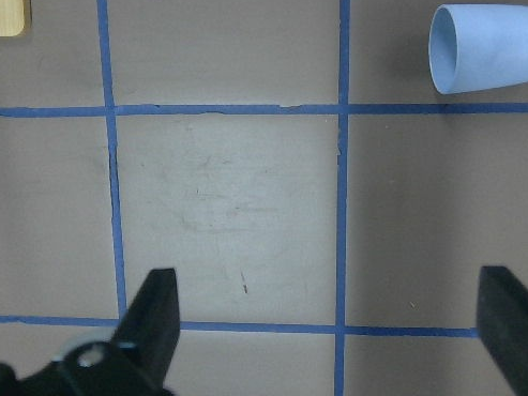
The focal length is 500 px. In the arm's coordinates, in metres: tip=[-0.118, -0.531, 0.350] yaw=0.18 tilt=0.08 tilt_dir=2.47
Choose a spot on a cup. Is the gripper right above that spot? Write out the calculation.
Cup: at (483, 46)
Spot straight below the gripper: (328, 140)
Offset right in the image ≈ 0.127 m
Offset up in the image ≈ 0.087 m
Image right, in the arm's axes = (cos(yaw), sin(yaw)) = (cos(0.18), sin(0.18)) = (0.984, 0.179)
Image up, in the arm's axes = (-sin(yaw), cos(yaw)) = (-0.179, 0.984)
Move = offset right × image right + offset up × image up = 0.127 × (0.984, 0.179) + 0.087 × (-0.179, 0.984) = (0.109, 0.108) m
Target = tip + move = (-0.118, -0.531) + (0.109, 0.108) = (-0.009, -0.423) m
Distance to move = √(0.109² + 0.108²) = 0.153 m
Lined up (within 0.02 m)? 0.153 ≥ 0.02, so no
